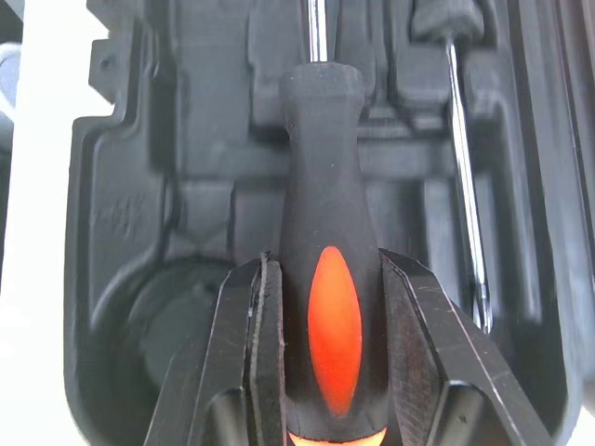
Input: Can you tell how far pixel <211, 286> is from the camera, in inches? Roughly is fine. Return JSON.
Output: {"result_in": 4}
Input: Measure how far pixel <488, 68> and pixel <506, 316> are from each other. Answer in inches. Roughly is fine. Return JSON.
Output: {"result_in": 3}
Input: Less than 2 inches from the camera: is that where pixel <506, 316> is? Return JSON.
Output: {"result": false}
Input: Please give distance of pixel <255, 129> from pixel <411, 262>. Answer in inches. Roughly is fine. Return JSON.
Output: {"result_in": 3}
Input: Say how far pixel <144, 321> is from pixel <211, 286>. Answer in inches. Roughly is fine. Return JSON.
Output: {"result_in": 1}
